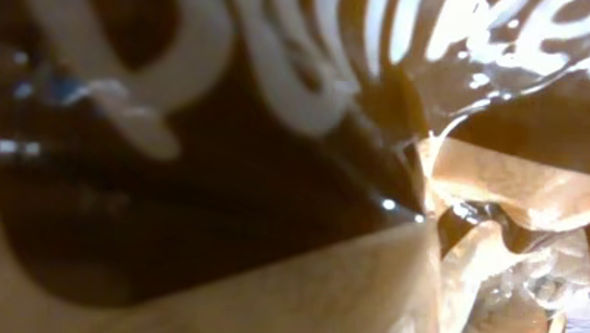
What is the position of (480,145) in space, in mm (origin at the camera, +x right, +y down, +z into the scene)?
(33, -4, 82)

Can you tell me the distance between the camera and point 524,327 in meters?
0.102

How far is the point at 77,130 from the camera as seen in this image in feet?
0.211

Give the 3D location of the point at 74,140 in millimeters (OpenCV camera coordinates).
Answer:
(-28, -3, 64)

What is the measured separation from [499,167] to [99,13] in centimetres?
6.6

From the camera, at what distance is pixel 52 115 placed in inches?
2.51

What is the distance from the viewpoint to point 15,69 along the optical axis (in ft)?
0.205

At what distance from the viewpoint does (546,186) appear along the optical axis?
84 millimetres

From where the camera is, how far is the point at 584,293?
99 mm

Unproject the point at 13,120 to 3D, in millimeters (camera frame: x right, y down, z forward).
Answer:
(-35, -6, 64)

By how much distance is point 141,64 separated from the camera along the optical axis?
63 millimetres

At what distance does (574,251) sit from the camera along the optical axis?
3.76 inches

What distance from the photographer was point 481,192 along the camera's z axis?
0.274 ft
